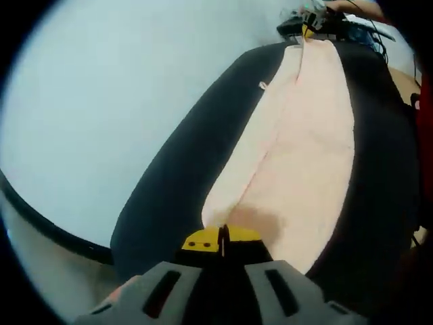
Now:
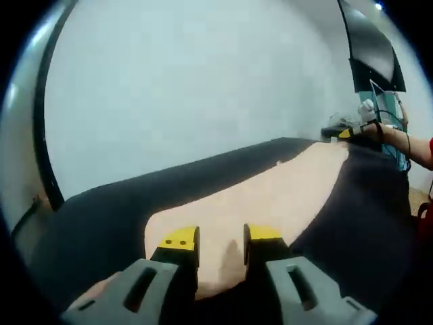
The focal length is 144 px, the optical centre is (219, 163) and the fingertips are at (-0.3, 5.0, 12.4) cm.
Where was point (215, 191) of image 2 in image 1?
[234, 145]
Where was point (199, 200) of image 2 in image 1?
[229, 162]
